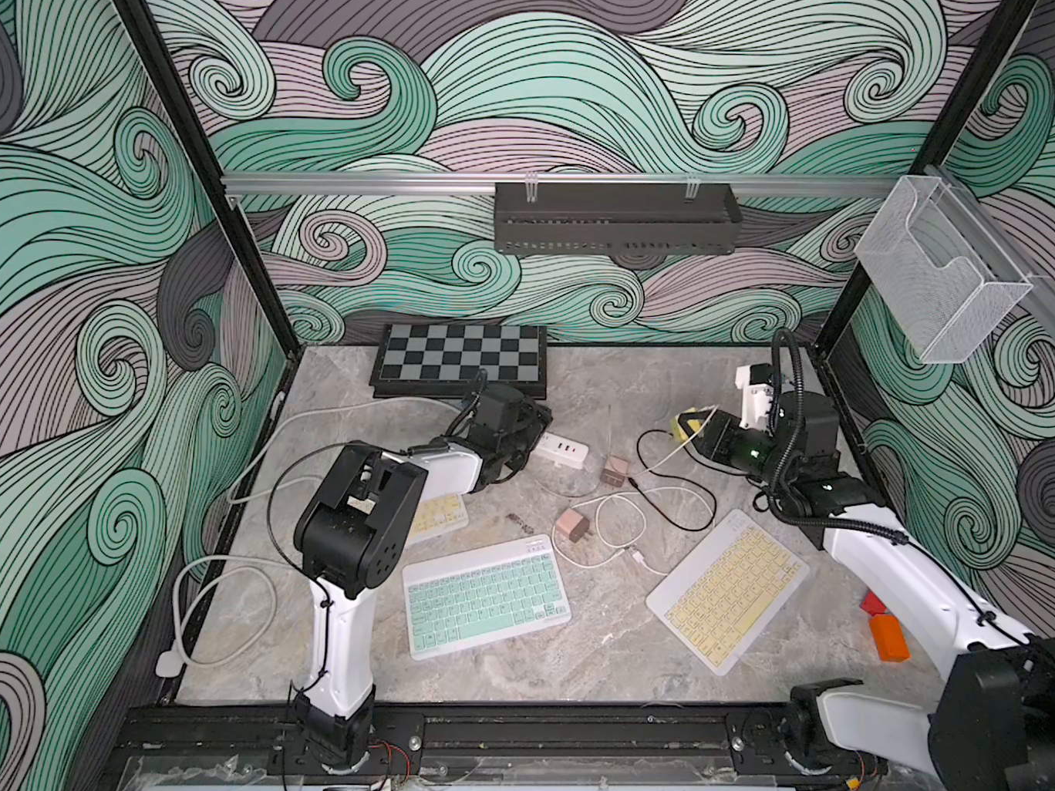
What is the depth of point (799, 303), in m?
1.211
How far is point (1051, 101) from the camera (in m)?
0.737
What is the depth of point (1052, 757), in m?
0.409
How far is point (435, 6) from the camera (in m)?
0.791
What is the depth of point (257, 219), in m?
1.043
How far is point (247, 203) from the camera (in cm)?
101.7
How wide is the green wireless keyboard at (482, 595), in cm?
14.9
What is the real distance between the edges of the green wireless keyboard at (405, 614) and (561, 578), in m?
0.249
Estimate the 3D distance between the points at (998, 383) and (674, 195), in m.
0.568
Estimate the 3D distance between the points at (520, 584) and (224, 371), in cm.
65.7
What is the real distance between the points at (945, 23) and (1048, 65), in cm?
14.4
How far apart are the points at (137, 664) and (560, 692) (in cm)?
60.6
